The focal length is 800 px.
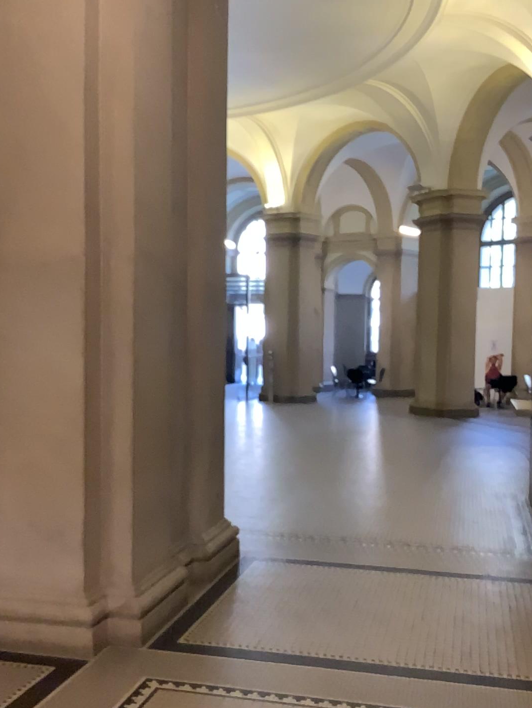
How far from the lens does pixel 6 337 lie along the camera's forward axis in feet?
13.5

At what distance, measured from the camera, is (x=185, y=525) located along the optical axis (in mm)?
4932

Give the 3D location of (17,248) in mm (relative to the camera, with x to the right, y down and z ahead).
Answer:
(-1250, -531, 4084)

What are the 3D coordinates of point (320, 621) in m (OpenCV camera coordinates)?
(0.30, 1.47, 4.35)

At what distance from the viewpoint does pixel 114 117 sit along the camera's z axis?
415cm

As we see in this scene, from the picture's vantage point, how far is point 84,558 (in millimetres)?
4136

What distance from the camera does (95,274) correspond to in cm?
412

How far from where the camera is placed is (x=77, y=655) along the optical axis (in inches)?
155

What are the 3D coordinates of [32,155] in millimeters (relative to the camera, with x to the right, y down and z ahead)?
(-1157, -987, 4034)

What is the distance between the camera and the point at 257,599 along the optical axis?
4675 mm

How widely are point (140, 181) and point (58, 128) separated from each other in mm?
477

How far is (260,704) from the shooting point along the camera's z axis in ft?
11.2

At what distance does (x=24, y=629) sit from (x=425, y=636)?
2054mm

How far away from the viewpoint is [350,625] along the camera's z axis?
14.1 feet

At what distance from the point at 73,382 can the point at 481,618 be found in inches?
101

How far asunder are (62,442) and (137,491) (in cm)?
62
